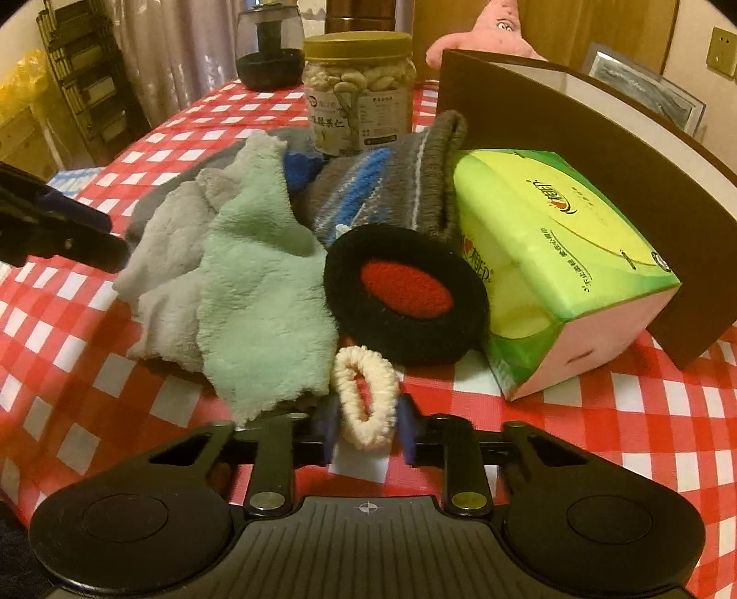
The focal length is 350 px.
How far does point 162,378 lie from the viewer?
6.98 inches

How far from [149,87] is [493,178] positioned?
7.288 ft

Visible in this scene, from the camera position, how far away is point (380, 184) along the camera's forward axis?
21.5 cm

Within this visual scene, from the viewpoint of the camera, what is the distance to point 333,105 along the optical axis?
0.790ft

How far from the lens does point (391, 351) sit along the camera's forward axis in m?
0.177

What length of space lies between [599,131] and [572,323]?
0.551 ft

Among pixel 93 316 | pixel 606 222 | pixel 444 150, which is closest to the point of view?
pixel 606 222

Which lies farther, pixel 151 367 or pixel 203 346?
pixel 151 367

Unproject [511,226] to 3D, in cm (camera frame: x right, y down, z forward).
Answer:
(6.4, -4.1, 14.0)

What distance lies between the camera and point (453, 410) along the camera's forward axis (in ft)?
0.566

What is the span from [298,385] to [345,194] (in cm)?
14.8

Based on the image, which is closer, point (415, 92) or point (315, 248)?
point (315, 248)

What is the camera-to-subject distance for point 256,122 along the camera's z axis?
39.0 centimetres

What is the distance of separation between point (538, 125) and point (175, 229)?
11.31 inches

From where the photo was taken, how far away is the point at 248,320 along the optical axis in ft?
0.553

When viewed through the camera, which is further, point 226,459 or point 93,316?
point 93,316

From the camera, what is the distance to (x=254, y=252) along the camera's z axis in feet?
0.622

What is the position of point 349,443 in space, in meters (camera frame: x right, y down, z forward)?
(-0.009, 0.061, 0.160)

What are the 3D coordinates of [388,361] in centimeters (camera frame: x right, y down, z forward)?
(1.1, 2.3, 18.2)

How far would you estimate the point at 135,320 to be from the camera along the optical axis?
0.201 m

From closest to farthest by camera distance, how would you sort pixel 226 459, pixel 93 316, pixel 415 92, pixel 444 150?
1. pixel 226 459
2. pixel 444 150
3. pixel 93 316
4. pixel 415 92

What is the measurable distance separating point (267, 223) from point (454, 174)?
0.367 ft

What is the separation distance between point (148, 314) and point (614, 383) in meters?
0.289
